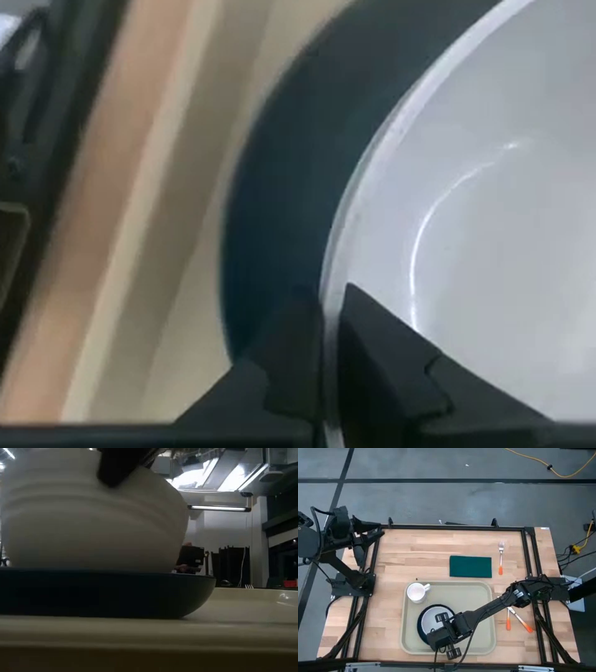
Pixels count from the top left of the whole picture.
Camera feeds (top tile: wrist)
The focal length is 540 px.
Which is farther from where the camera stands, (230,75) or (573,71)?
(230,75)

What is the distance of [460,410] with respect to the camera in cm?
6.0

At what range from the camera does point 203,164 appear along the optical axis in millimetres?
178

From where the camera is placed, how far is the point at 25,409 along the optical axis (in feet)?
0.611

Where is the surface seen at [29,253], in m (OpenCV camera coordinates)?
(-0.096, 0.011, 0.185)

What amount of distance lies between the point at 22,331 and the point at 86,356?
0.039 m

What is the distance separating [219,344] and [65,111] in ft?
0.322

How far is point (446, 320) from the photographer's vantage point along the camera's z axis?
136 millimetres

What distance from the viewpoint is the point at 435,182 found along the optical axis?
12.7 centimetres

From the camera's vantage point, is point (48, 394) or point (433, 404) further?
point (48, 394)

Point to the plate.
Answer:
(292, 173)

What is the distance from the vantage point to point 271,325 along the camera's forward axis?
0.271ft

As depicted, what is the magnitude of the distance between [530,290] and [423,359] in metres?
0.079

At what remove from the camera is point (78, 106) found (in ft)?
0.607

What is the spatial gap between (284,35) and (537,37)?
9.7cm

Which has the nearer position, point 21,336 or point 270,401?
point 270,401

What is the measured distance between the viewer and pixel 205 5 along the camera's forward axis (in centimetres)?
16.7

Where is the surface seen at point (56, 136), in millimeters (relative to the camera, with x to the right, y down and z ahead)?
(-85, -31, 183)
